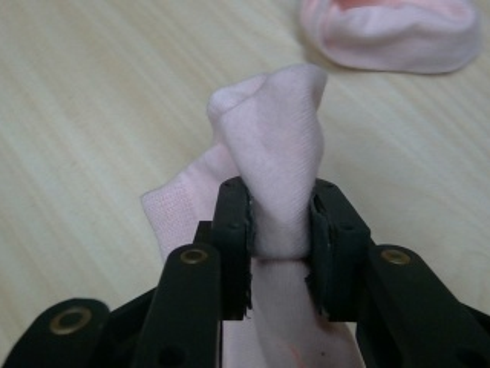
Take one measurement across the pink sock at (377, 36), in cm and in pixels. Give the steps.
Real size ≈ 8.7 cm
Edges: (308, 36), (480, 36)
Apparent size = 480 − 308 = 172 px
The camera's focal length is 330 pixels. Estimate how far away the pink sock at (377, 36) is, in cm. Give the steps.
Depth = focal length × real size / apparent size = 330 × 8.7 / 172 = 16.7 cm
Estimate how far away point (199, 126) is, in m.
0.181
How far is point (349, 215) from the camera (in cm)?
8.1
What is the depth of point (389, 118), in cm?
17.0
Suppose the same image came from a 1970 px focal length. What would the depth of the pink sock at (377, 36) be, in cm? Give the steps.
Depth = focal length × real size / apparent size = 1970 × 8.7 / 172 = 99.6 cm
